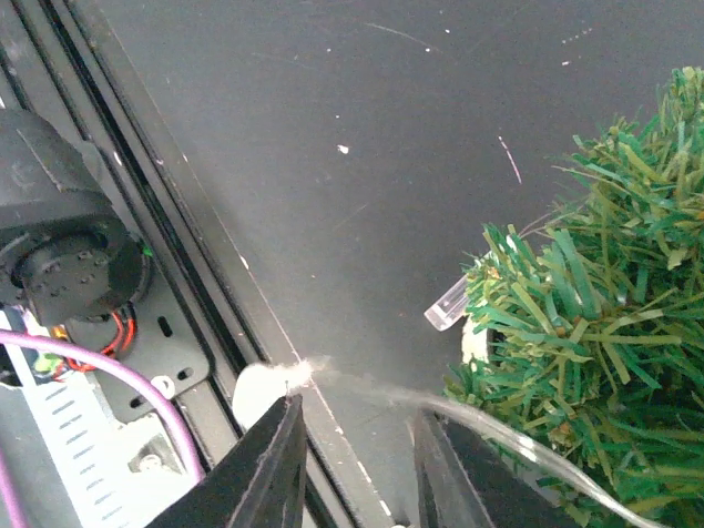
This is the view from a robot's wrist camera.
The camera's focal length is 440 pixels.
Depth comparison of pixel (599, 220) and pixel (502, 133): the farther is pixel (502, 133).
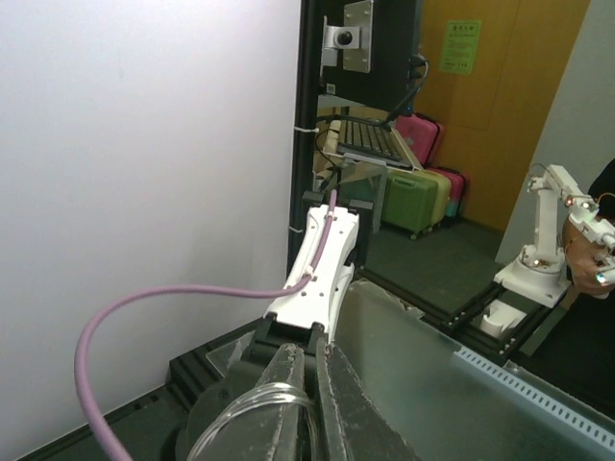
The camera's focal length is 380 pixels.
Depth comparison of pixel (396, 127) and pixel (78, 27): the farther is pixel (396, 127).
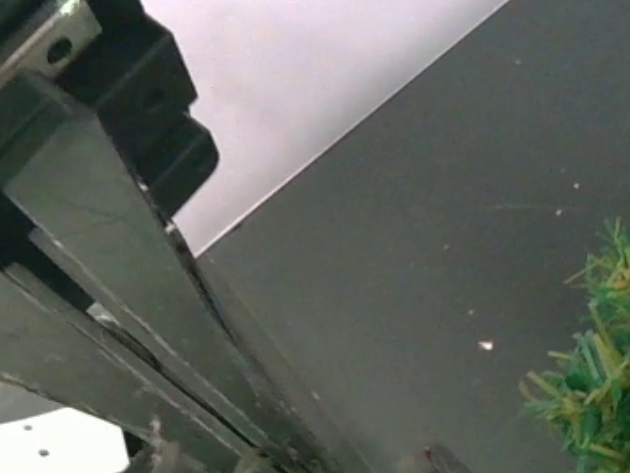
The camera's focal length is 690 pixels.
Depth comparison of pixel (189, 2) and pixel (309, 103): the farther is pixel (309, 103).
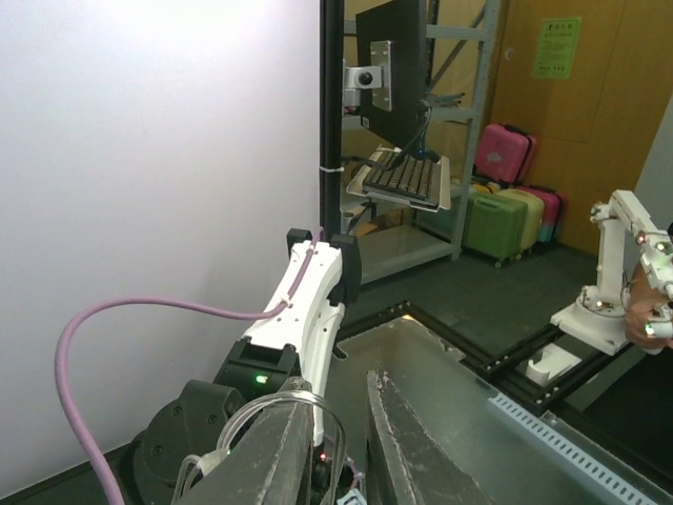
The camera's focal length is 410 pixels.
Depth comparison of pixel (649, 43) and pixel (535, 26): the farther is pixel (535, 26).
